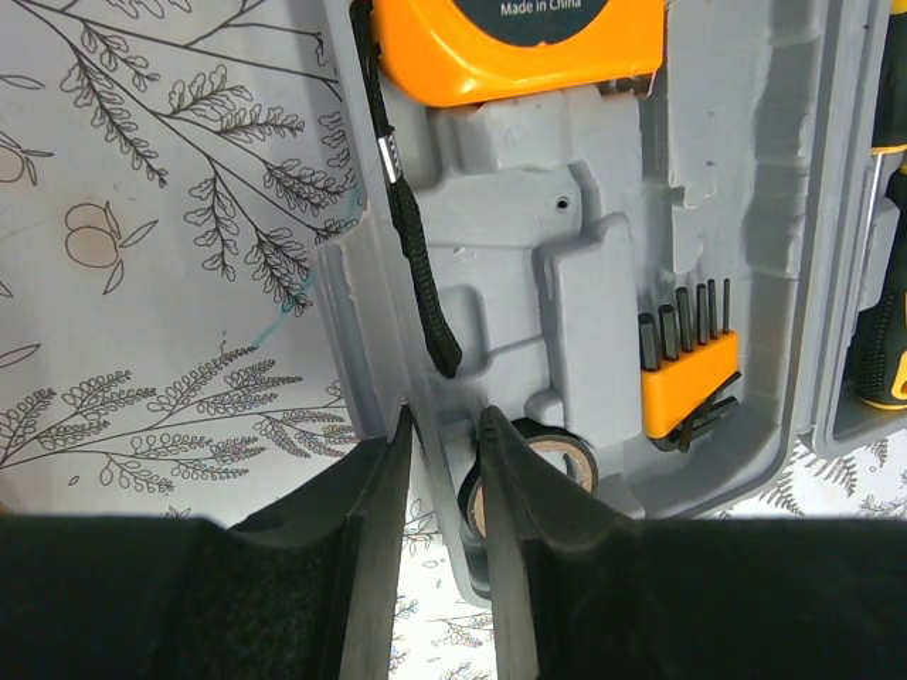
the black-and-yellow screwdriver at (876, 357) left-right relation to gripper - Right.
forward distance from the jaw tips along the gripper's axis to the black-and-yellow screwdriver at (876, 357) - 3.8cm.
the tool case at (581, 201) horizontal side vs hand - Right.
